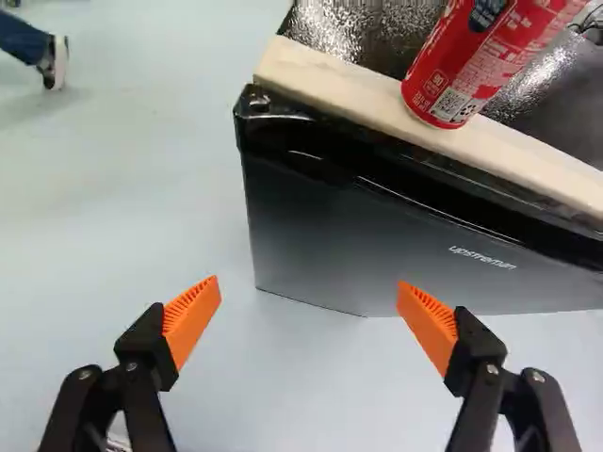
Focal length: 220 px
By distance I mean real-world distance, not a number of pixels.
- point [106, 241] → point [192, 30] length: 127.9 cm
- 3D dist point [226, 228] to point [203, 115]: 59.4 cm
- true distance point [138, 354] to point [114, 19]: 190.5 cm
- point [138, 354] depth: 10.5 cm
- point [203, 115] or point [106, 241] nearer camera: point [106, 241]
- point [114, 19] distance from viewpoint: 116.6 cm
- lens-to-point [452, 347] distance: 11.3 cm
